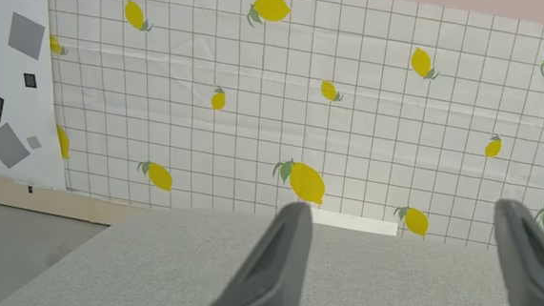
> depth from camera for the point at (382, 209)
1035 millimetres, roughly.
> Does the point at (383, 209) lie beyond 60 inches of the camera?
No
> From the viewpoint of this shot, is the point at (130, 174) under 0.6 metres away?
No
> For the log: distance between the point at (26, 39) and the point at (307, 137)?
approx 644 millimetres
